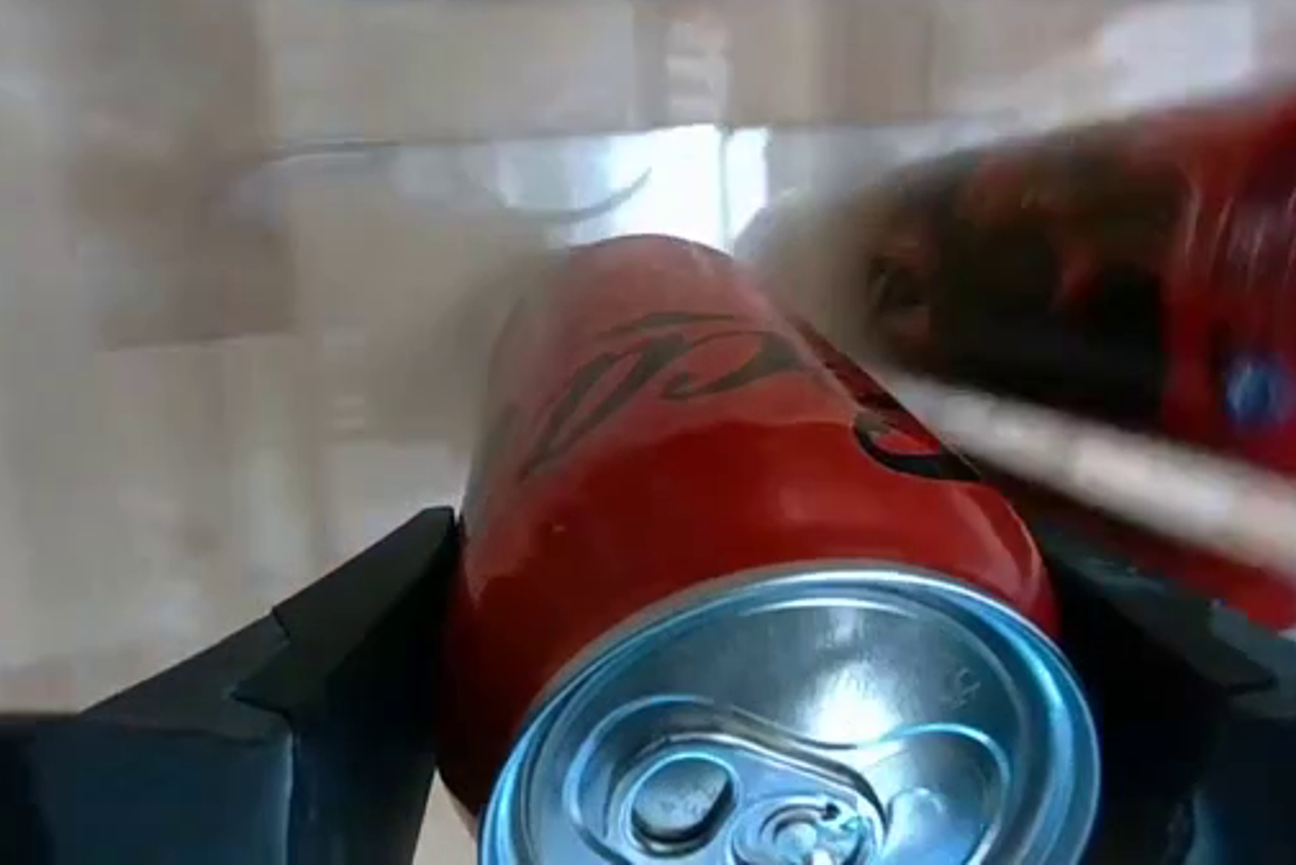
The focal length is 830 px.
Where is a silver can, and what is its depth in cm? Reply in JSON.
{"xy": [830, 714], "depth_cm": 8.0}
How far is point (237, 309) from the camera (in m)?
0.198
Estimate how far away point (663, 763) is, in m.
0.080
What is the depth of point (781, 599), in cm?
7.6
